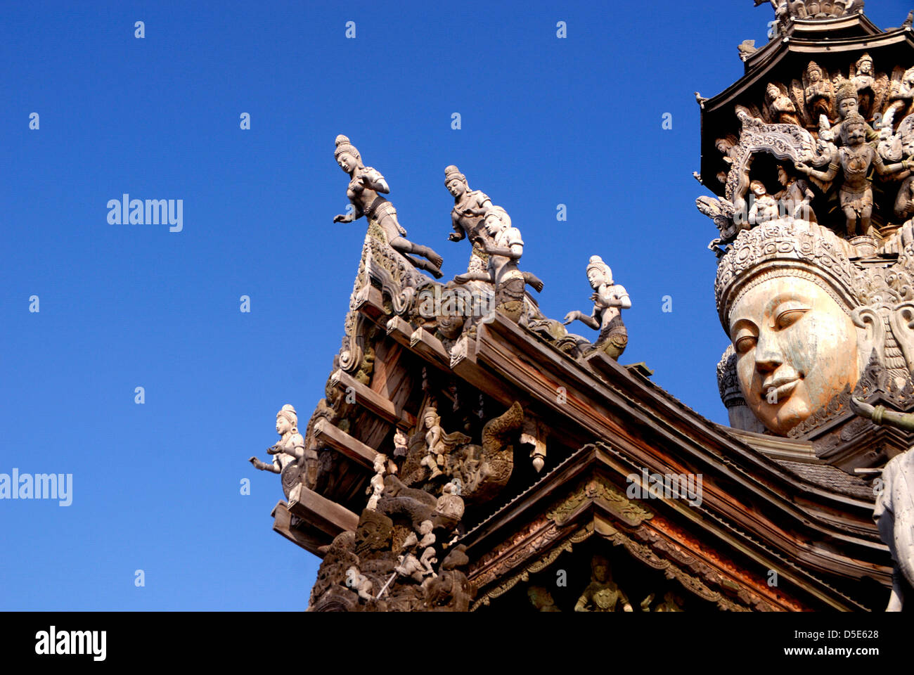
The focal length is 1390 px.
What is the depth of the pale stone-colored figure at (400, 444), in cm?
1742.2
